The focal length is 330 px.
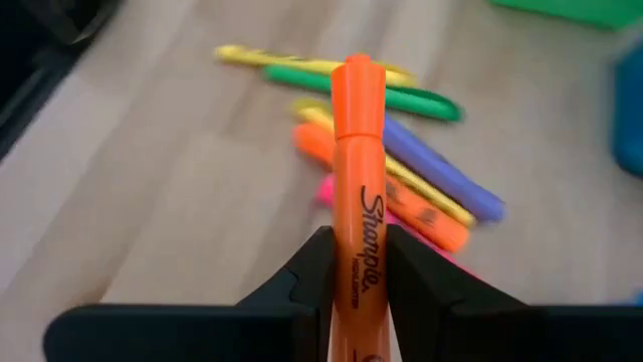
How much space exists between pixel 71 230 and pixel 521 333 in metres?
0.218

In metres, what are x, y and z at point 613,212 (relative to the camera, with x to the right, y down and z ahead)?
(0.198, 0.021, 0.221)

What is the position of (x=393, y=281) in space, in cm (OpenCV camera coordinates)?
(1.9, 2.7, 8.9)

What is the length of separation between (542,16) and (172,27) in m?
0.288

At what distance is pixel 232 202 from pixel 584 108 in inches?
10.41

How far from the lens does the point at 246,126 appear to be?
21.0 cm

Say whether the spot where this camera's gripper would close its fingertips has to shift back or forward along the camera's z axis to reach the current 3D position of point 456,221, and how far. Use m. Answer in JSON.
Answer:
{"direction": "forward", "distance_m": 0.082}

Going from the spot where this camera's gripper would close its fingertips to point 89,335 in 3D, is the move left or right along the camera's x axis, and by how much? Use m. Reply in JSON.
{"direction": "left", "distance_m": 0.037}

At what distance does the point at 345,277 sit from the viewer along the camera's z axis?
8.8cm

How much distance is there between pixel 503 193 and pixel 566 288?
0.224 ft

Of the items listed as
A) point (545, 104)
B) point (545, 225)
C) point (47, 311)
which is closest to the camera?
point (47, 311)

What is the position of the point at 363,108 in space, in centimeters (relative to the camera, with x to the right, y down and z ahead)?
(1.2, -2.2, 9.6)

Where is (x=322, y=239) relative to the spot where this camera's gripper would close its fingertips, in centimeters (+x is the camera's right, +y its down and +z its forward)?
(-1.1, -0.2, -1.6)

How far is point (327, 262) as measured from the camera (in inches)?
3.06

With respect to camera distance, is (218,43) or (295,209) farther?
(218,43)

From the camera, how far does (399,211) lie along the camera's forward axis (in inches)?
7.48

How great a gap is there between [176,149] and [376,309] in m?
0.164

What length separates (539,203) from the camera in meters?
0.218

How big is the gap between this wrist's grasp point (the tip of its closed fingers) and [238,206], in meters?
0.106

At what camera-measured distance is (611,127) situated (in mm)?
241

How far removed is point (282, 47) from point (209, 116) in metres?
0.072

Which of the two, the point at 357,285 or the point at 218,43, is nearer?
the point at 357,285

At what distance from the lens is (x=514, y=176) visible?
222 millimetres

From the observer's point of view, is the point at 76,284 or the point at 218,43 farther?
the point at 218,43

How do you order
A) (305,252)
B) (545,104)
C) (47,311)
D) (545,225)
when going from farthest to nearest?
(545,104)
(545,225)
(47,311)
(305,252)

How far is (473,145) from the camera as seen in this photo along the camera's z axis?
225 millimetres

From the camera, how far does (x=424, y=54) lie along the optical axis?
0.242m
